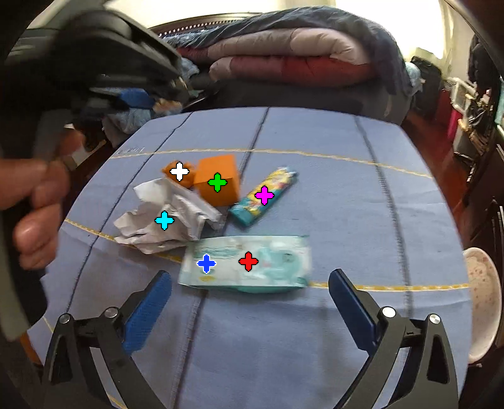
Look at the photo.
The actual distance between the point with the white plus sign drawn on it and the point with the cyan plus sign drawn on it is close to 7.7 cm.
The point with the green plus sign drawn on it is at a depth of 16.5 cm.
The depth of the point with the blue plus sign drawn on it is 14.0 cm.
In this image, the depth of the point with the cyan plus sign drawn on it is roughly 14.6 cm.
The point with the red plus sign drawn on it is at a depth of 13.6 cm.
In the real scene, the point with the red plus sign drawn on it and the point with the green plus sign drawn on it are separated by 7.3 cm, point to point.
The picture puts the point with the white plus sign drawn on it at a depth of 20.2 cm.
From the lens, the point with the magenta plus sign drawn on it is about 17.7 cm away.
